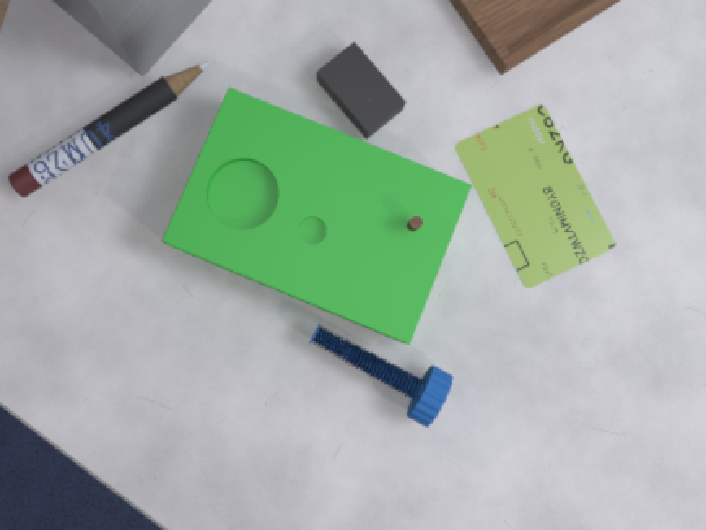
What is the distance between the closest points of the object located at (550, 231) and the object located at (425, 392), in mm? 62
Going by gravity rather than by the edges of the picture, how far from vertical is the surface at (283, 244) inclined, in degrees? 90
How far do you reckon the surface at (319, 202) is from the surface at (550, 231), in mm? 128
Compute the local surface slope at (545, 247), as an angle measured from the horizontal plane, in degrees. 0
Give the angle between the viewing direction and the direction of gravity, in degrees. 5
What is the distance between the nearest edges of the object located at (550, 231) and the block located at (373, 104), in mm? 34
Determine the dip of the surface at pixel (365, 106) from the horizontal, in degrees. 0
